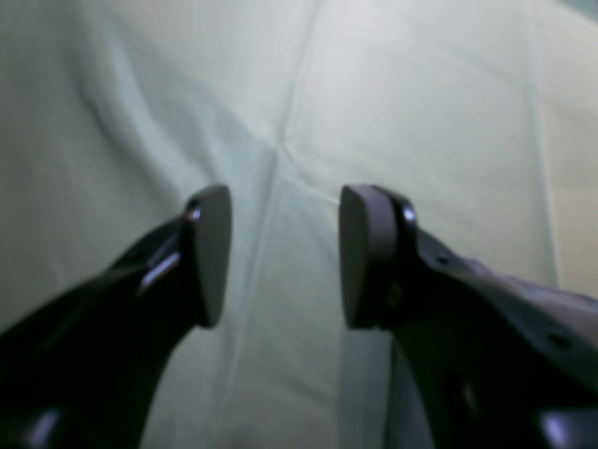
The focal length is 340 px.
Looking at this photo, is point (465, 352) or point (88, 251) farther from where the picture was taken?
Answer:
point (88, 251)
Depth of point (175, 429) from the viewer (cm)?
Answer:
approximately 17.9 centimeters
How far off is point (340, 134) from whoever took this picture (cm)?
Answer:
approximately 28.9 centimeters
Looking at this photo, would you say point (5, 254) is nearer to the camera than point (31, 71)? (yes/no)
Answer:
yes
Can you tell how far point (231, 112) is from the camera (cm)?
Answer:
approximately 27.5 centimeters
